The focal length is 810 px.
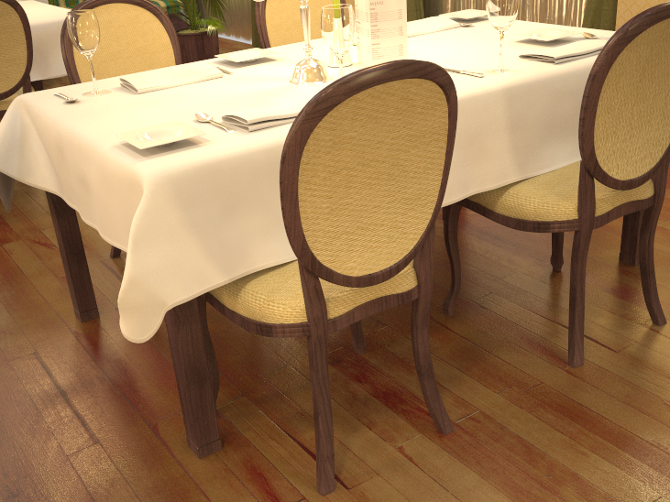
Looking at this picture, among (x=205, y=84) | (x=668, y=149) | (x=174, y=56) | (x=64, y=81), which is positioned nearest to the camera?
(x=668, y=149)

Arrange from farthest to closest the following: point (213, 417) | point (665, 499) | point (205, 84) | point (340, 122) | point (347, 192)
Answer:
point (205, 84), point (213, 417), point (665, 499), point (347, 192), point (340, 122)

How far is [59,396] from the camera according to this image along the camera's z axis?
2.30m

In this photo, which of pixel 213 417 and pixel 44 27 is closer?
pixel 213 417

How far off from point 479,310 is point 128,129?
1239 mm

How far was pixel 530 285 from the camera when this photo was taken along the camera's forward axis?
8.95 feet

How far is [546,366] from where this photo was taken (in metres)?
2.27

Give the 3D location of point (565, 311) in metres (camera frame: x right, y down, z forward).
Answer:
(0.72, 0.19, 2.55)

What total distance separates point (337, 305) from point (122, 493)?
27.6 inches

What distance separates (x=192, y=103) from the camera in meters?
2.19

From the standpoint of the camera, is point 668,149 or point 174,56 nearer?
point 668,149

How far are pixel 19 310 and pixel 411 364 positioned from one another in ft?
4.65

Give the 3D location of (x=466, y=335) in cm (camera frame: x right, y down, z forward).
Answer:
(40, 26, 245)

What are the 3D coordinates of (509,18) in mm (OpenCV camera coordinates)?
(462, -615, 2187)

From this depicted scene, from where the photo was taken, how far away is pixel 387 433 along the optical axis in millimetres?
2040

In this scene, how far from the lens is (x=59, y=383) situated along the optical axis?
237 centimetres

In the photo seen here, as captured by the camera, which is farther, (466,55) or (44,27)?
(44,27)

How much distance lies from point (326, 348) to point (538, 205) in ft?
2.53

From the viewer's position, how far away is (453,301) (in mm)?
2556

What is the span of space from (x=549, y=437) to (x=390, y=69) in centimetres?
102

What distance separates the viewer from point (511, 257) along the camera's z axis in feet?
9.63

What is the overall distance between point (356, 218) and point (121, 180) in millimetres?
533

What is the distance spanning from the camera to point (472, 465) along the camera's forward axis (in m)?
1.90
